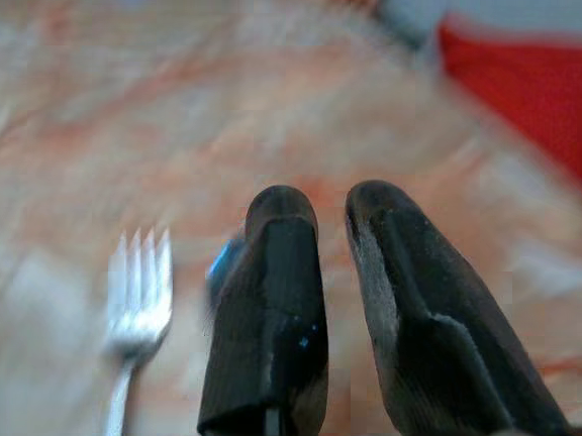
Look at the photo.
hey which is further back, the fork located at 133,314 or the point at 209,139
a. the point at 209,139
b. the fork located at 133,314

a

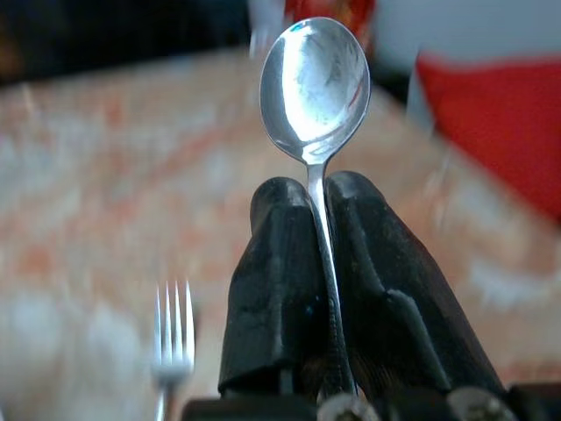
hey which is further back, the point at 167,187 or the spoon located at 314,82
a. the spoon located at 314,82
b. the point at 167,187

b

